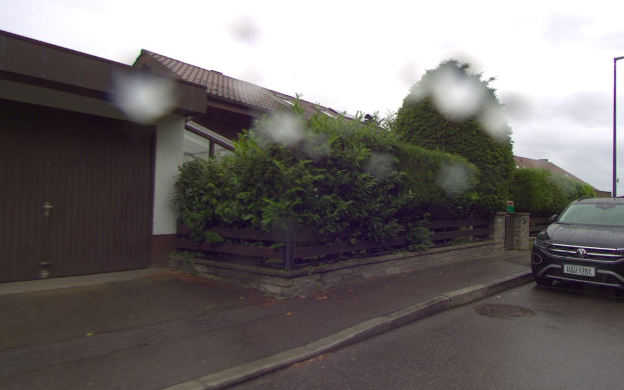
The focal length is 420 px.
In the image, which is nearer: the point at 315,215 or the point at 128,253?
the point at 315,215

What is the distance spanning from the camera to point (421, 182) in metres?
7.59

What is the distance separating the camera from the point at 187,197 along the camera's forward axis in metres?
7.44

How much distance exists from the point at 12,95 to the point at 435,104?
25.5ft

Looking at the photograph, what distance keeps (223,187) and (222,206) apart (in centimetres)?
27

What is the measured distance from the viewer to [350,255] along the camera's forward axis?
723 centimetres

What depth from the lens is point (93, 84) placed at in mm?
5753

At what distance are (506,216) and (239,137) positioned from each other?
8.94m

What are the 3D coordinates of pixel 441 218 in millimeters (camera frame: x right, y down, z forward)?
(2792, 486, 8814)

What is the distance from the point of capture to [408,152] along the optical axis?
7389 mm

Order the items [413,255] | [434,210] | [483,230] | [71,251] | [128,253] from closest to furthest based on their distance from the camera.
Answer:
1. [71,251]
2. [128,253]
3. [413,255]
4. [434,210]
5. [483,230]

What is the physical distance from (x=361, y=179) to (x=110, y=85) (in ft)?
12.4

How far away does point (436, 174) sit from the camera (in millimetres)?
7878

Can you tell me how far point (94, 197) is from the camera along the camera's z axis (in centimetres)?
636

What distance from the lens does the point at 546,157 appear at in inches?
1815

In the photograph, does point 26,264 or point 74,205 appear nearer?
point 26,264

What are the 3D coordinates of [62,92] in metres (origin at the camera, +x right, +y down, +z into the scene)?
(-3.49, -1.38, 6.05)

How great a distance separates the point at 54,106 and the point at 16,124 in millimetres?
520

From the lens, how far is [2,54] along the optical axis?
5.03 m

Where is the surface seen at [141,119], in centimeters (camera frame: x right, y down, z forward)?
(-272, -117, 686)

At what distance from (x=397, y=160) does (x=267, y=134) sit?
7.97 ft

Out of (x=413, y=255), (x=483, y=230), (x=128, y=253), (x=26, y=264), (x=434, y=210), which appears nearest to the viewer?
(x=26, y=264)

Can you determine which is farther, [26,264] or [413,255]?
[413,255]
